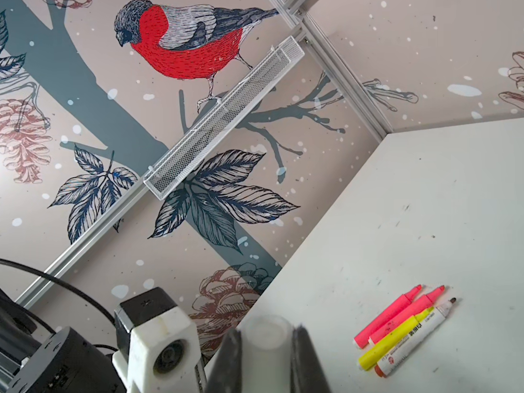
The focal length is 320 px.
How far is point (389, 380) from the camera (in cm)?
39.6
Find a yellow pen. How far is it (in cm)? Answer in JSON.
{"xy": [368, 360], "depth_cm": 42.3}
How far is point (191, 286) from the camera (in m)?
0.77
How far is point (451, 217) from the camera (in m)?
0.51
